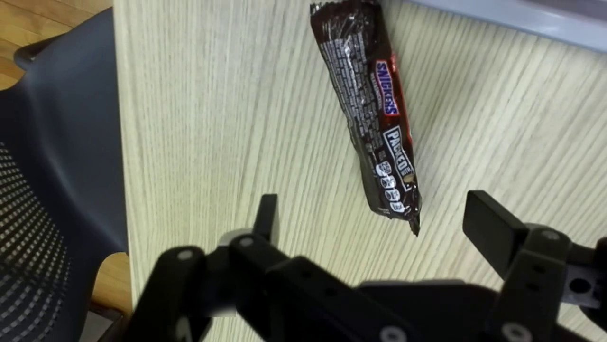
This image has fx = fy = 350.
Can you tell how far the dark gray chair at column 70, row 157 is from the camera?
The camera is 64.5 cm from the dark gray chair at column 70, row 157.
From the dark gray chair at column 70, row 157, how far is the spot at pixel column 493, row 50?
Somewhere around 71.2 cm.
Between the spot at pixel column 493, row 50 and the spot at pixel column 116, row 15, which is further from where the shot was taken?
Farther: the spot at pixel column 116, row 15
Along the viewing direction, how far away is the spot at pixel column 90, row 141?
Depth: 62.2 cm.
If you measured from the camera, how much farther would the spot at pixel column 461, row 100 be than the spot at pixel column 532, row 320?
That's about 12.2 cm.
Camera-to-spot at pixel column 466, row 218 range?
I'd say 15.7 cm.
